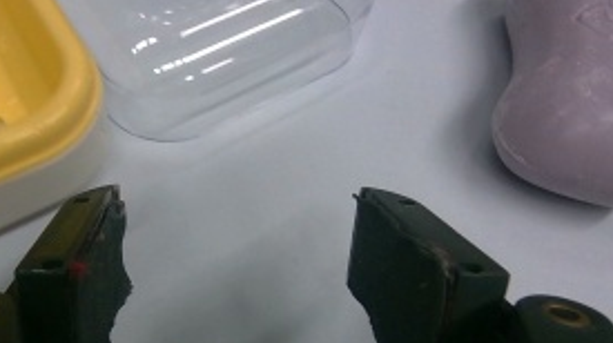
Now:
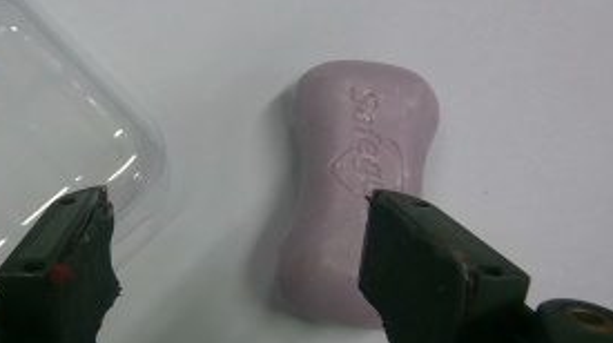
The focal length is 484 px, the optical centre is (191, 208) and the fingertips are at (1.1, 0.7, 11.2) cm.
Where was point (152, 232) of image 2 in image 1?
[334, 87]
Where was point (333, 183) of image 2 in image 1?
[582, 30]
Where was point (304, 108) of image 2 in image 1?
out of view
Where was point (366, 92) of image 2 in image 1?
out of view
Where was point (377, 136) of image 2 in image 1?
out of view
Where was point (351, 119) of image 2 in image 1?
out of view
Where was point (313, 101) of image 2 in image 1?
out of view
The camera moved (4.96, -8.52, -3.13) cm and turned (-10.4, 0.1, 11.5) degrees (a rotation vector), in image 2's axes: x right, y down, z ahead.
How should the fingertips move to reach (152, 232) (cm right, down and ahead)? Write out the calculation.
Same point in image 1: (334, 87)
Lens distortion: small
Corrected for the turn = (334, 87) rotated by (10.4, -0.1, -11.5) degrees = (305, -40)
Shift in y = -40 − 232 = -272 px
Pixels from centre = -40 − 208 = -248 px
Depth = (focal length × move down − pixels from centre × move ahead) / shift = (484 × (-8.52) − (-248) × (-3.13)) / (-272) = (-4123.68 − 776.24) / (-272) = -4899.92 / (-272) = 18.0 cm
Right of the camera = (x − centre x) × depth / focal length = (152 − 191) × 18.0 / 484 = -1.5 cm
Down from the camera = (y − centre y) × depth / focal length = (232 − 208) × 18.0 / 484 = 0.9 cm
Offset = (right, down, depth) − fingertips = (-1.5, 0.9, 18.0) − (1.1, 0.7, 11.2) = (-2.6, 0.2, 6.8) cm
Between the fingers? no
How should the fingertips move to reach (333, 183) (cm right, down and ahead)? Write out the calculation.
Same point in image 1: (582, 30)
Lens distortion: small
Corrected for the turn = (582, 30) rotated by (10.4, -0.1, -11.5) degrees = (565, -163)
Shift in y = -163 − 183 = -346 px
Pixels from centre = -163 − 208 = -371 px
Depth = (focal length × move down − pixels from centre × move ahead) / shift = (484 × (-8.52) − (-371) × (-3.13)) / (-346) = (-4123.68 − 1161.23) / (-346) = -5284.91 / (-346) = 15.3 cm
Right of the camera = (x − centre x) × depth / focal length = (333 − 191) × 15.3 / 484 = 4.5 cm
Down from the camera = (y − centre y) × depth / focal length = (183 − 208) × 15.3 / 484 = -0.8 cm
Offset = (right, down, depth) − fingertips = (4.5, -0.8, 15.3) − (1.1, 0.7, 11.2) = (3.4, -1.5, 4.1) cm
Between the fingers? no
